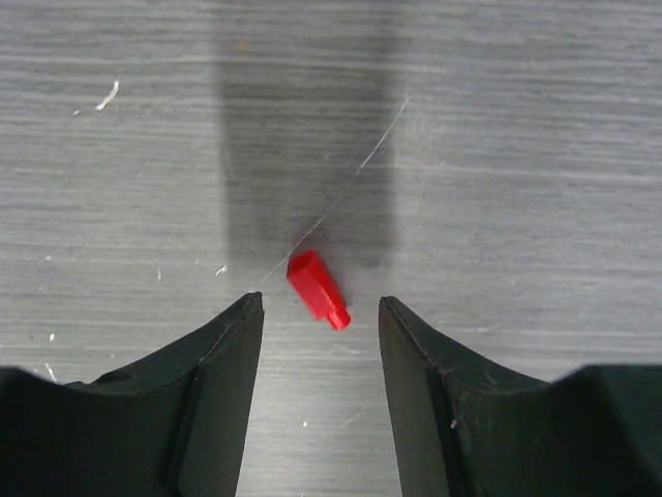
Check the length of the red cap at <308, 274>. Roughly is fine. It comes to about 3 cm.
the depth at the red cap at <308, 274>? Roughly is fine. Somewhere near 15 cm.
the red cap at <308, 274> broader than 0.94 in No
